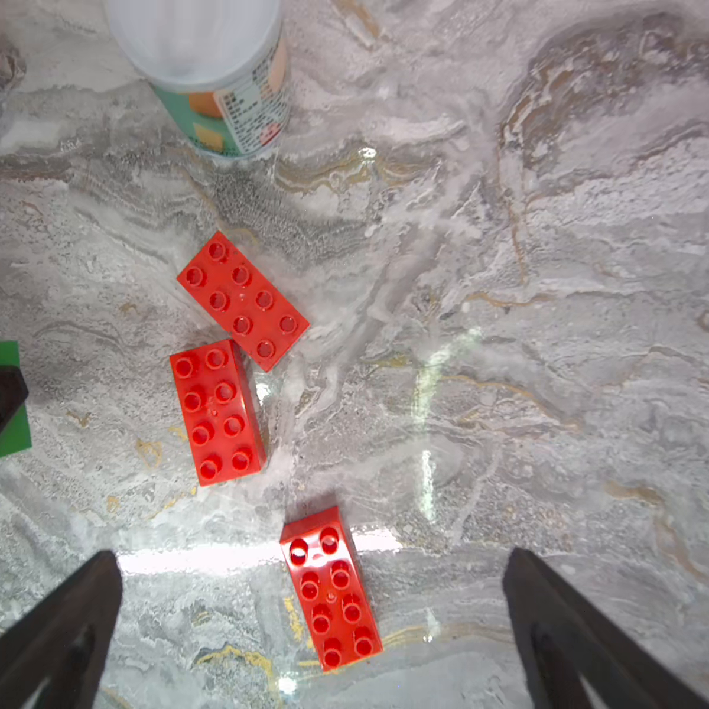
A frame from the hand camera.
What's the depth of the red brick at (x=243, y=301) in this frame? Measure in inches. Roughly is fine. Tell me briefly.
Looks like 8 in.
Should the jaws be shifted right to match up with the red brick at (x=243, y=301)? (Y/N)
N
